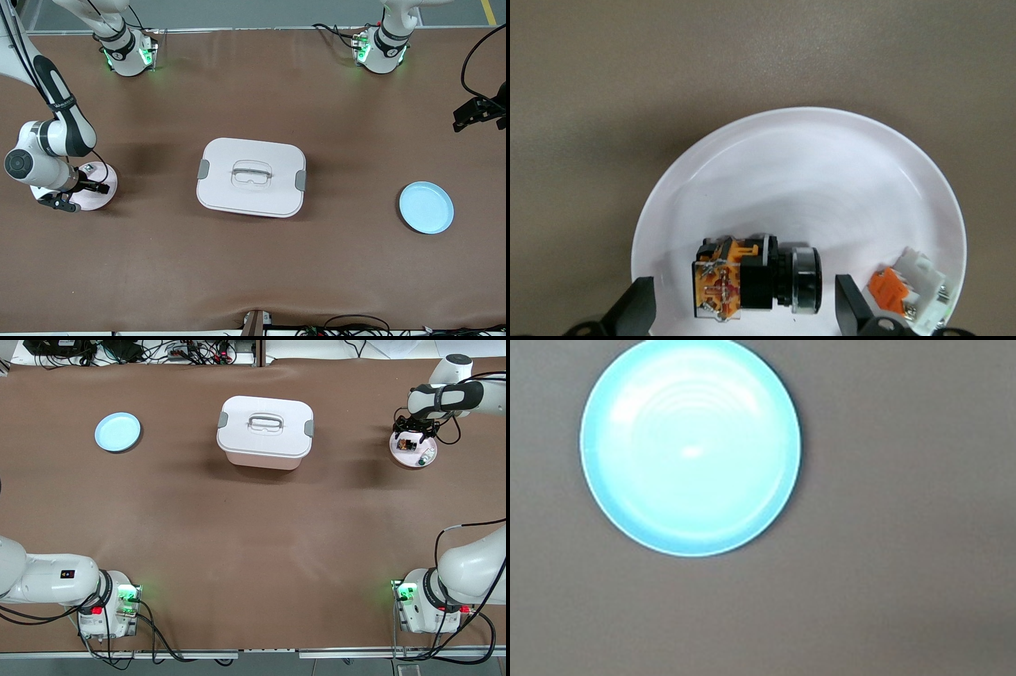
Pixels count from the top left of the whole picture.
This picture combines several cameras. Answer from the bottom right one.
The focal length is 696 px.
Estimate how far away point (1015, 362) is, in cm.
57.0
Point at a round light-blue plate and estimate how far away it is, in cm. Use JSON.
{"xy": [689, 444], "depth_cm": 58.7}
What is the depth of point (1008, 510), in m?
0.591
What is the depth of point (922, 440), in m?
0.584
